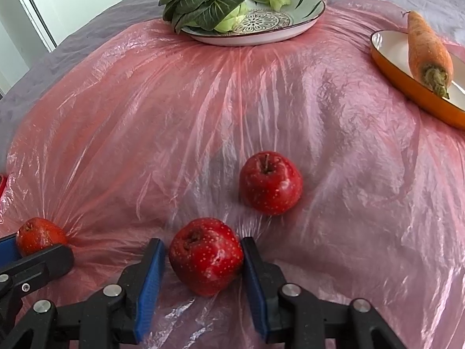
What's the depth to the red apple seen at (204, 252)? I'd estimate 9.6 centimeters.
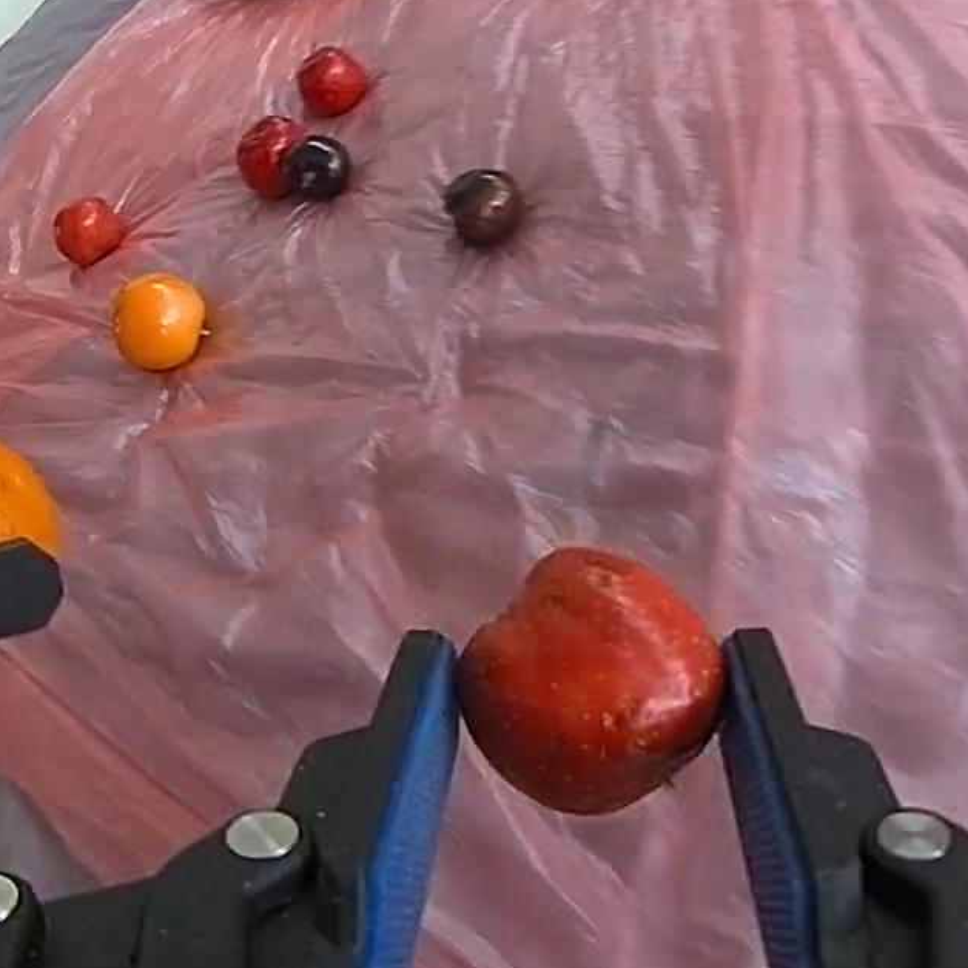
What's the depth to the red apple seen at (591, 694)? I'd estimate 10.4 centimeters.
